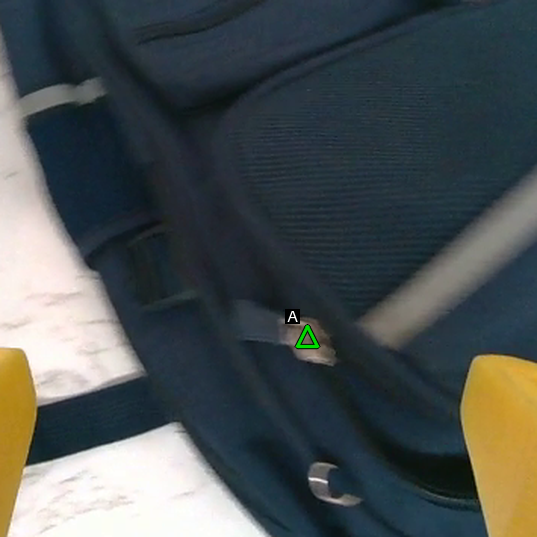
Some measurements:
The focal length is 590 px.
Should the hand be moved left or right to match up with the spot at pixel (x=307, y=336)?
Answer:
right
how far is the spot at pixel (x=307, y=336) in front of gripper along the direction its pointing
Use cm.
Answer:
6.8
